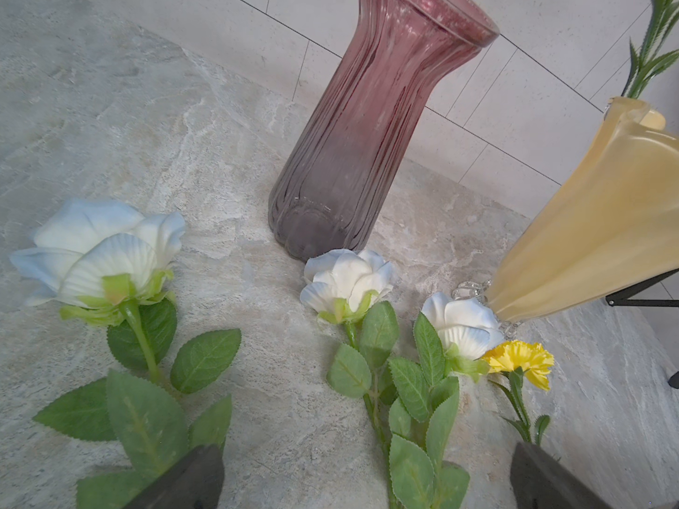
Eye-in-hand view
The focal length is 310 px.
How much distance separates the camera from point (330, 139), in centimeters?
24.2 centimeters
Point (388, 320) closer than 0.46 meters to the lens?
Yes
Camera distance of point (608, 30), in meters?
0.416 meters
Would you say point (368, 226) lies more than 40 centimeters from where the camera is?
No
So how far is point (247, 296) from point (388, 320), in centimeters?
11.8 centimeters
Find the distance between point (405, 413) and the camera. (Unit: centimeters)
22.5 centimeters
